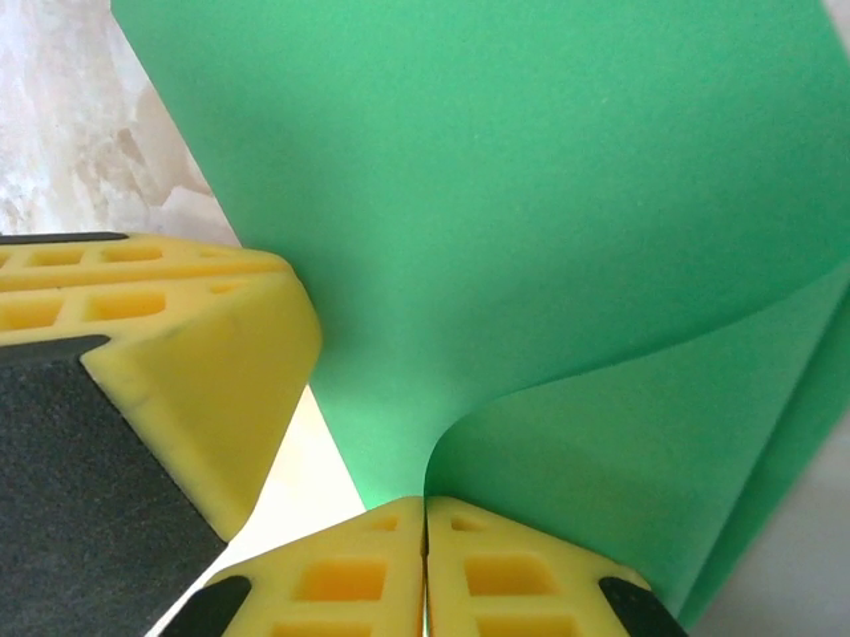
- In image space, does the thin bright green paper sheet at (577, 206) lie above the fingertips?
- Yes.
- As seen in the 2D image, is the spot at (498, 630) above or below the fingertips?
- The spot at (498, 630) appears below the fingertips in the 2D image.
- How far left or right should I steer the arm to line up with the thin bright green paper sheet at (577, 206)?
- Just about 1.8 centimetres to the right.
